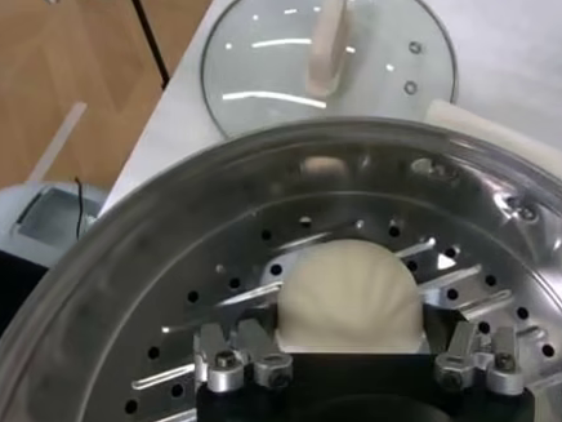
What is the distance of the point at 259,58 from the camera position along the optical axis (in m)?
0.477

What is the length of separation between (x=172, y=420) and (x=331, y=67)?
314mm

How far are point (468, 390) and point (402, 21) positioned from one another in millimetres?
427

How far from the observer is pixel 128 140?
1.371m

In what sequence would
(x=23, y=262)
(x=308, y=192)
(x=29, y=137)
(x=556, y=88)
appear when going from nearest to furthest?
(x=308, y=192) < (x=556, y=88) < (x=23, y=262) < (x=29, y=137)

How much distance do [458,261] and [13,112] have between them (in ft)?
5.066

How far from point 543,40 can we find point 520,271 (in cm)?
37.3

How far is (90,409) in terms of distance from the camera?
8.95 inches

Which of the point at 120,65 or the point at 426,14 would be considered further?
the point at 120,65

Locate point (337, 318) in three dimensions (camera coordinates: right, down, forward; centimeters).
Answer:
(3.0, 5.6, 22.3)

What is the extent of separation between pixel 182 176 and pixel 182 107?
0.975ft

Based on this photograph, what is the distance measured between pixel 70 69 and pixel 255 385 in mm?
1581

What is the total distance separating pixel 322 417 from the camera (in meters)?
0.127

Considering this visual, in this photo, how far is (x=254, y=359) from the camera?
15.6 cm

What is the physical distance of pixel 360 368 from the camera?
151 mm

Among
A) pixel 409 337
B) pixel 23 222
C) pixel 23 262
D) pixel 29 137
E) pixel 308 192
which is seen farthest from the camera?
pixel 29 137

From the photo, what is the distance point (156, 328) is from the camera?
9.56 inches

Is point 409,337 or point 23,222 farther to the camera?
point 23,222

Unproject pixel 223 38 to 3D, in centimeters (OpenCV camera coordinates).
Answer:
(-6.3, -19.3, 49.0)

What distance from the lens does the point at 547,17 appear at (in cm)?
47.1

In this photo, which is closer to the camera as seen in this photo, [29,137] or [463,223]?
[463,223]

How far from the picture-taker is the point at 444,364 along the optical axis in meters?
0.144

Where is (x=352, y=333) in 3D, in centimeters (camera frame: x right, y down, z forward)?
(3.8, 6.4, 22.0)
